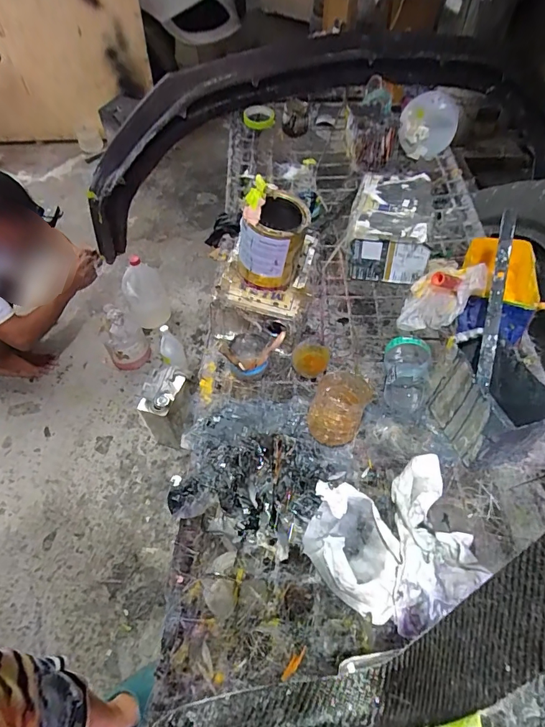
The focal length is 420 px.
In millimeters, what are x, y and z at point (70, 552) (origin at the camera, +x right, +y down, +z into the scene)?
(-627, 586, 1299)

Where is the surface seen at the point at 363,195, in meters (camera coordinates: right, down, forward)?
(0.200, -0.371, 0.926)

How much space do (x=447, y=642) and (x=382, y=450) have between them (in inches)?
15.01

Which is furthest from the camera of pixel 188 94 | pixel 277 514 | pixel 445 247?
pixel 188 94

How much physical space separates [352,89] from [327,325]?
0.781m

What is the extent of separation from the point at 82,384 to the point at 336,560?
1.475 meters

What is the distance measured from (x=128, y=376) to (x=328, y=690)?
1.570 meters

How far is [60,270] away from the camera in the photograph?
172.9 centimetres

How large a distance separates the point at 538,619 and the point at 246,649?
395 millimetres

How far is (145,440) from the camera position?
153.7 centimetres

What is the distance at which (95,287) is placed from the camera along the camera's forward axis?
2.109 m

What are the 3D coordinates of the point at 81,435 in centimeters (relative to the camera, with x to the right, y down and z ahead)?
(-71.4, 26.8, 156.2)

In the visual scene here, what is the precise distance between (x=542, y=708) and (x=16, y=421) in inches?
68.16

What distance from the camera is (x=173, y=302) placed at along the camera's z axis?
2031 mm

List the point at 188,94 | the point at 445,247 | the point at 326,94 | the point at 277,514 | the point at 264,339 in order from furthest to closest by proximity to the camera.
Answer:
the point at 188,94, the point at 326,94, the point at 445,247, the point at 264,339, the point at 277,514

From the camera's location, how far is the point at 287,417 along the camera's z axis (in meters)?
0.693

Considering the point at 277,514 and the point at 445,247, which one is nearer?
the point at 277,514

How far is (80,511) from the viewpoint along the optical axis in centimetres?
138.6

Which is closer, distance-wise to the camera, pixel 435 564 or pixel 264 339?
pixel 435 564

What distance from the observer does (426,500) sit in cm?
60.8

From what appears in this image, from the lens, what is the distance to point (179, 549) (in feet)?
1.909

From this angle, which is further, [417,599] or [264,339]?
[264,339]

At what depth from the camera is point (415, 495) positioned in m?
0.622
